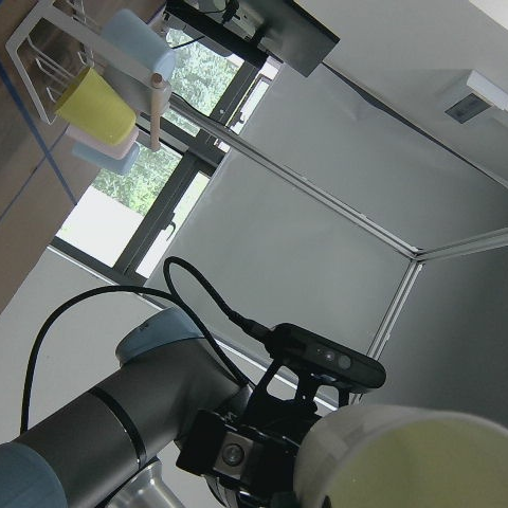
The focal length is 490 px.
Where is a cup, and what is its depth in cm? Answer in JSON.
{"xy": [90, 105], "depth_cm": 60.5}
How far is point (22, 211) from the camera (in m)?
0.947
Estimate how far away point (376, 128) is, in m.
2.920
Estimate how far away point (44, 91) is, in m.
0.742
